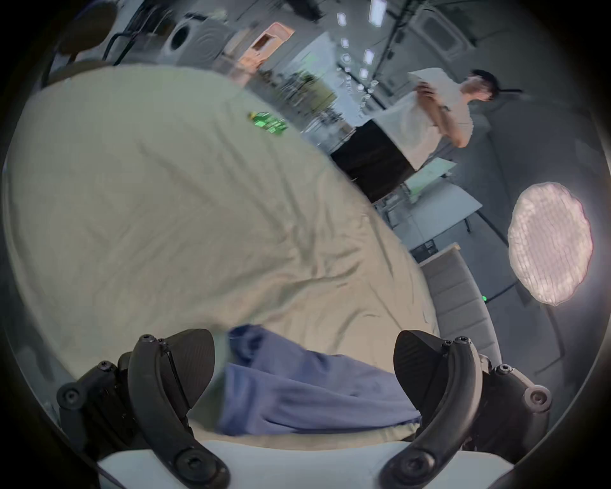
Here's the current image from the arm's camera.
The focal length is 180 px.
Question: Tell me how much more distant the surface at (420,110) is than the sheet at (172,204). Use a full sentence.
Answer: The range offset of the surface at (420,110) beyond the sheet at (172,204) is 41.5 centimeters.

Question: How far are the surface at (413,200) and the sheet at (172,204) from each other? Use a full sentence.
Answer: The real-world distance between the surface at (413,200) and the sheet at (172,204) is approximately 419.3 centimeters.

Question: When you look at this picture and think about how far things are from the camera, which would you say is nearer, the surface at (384,254) or the surface at (431,230)? Use a full sentence.
Answer: Of the surface at (431,230) and the surface at (384,254), the one nearer the lens is the surface at (384,254).

Question: Not the pixel distance, the real one: how far is the surface at (431,230) from the surface at (420,110)? Use a full sentence.
Answer: Going straight from the surface at (431,230) to the surface at (420,110) covers 263.8 centimeters.

Question: the depth at the surface at (386,177)? Use a full sentence.
Answer: From the lens, the surface at (386,177) is about 90.0 centimeters away.

Question: Depth of the surface at (247,302) from the viewer? Use a full sentence.
Answer: The camera is separated from the surface at (247,302) by 21.8 centimeters.

Question: Any idea how far the surface at (384,254) is from the surface at (295,96)? Use a full sentence.
Answer: A string stretched from the surface at (384,254) to the surface at (295,96) would measure 609.4 centimeters.

Question: Does the surface at (413,200) fall at a range of less than 760 centimeters from the camera?
Answer: yes

